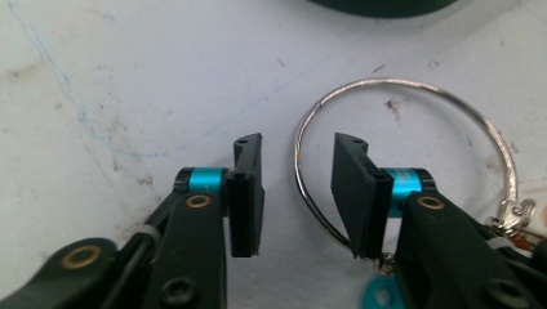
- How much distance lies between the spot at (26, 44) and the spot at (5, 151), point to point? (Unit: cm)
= 6.1
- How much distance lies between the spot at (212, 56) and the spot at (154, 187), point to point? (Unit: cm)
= 7.2
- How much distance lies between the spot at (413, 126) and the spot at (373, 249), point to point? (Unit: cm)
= 7.6
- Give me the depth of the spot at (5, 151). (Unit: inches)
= 4.5
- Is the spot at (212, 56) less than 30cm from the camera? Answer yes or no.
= yes
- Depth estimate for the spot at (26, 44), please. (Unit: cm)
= 14.0
